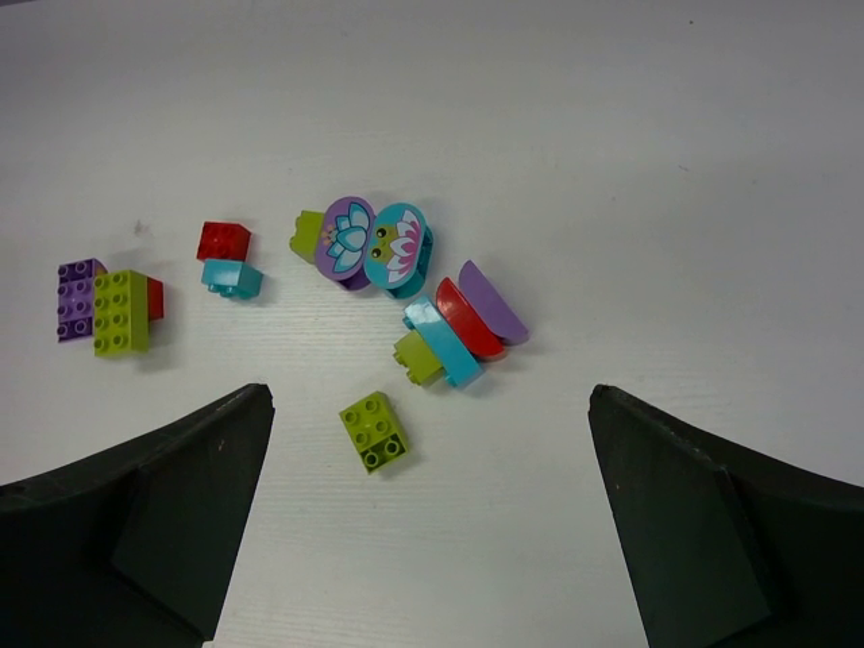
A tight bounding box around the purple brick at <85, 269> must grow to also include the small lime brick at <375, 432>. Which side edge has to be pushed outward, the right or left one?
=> right
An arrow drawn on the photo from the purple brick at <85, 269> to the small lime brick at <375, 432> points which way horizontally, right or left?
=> right
